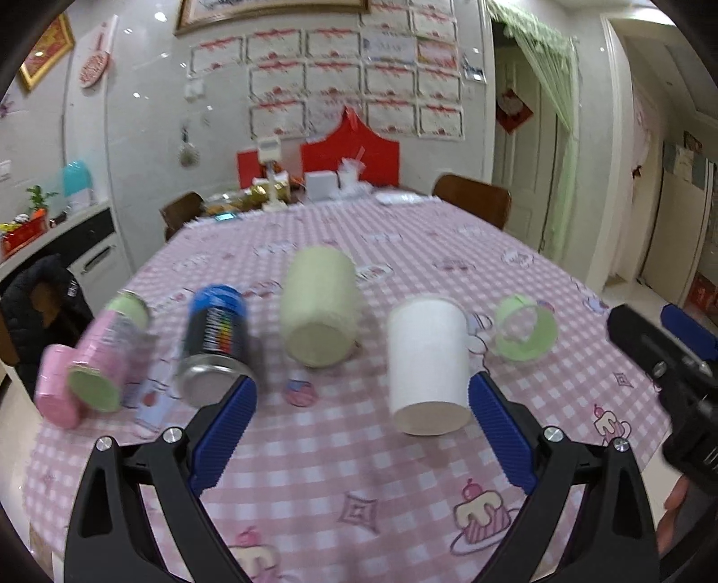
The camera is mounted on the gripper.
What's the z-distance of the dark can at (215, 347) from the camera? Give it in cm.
16.9 cm

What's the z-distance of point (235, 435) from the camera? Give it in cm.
8.7 cm

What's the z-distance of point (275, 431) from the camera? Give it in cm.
18.2 cm

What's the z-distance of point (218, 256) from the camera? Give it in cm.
47.5 cm

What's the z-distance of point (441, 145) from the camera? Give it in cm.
124.3 cm

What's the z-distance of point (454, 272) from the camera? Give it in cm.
40.0 cm

